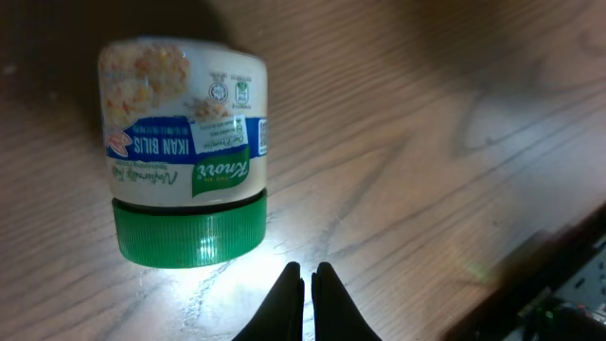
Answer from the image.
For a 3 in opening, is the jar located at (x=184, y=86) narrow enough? Yes.
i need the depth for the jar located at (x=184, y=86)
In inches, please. 4.1 in.
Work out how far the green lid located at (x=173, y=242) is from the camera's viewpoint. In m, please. 0.114 m.
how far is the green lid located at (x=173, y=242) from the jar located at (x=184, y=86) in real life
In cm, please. 5.7 cm.
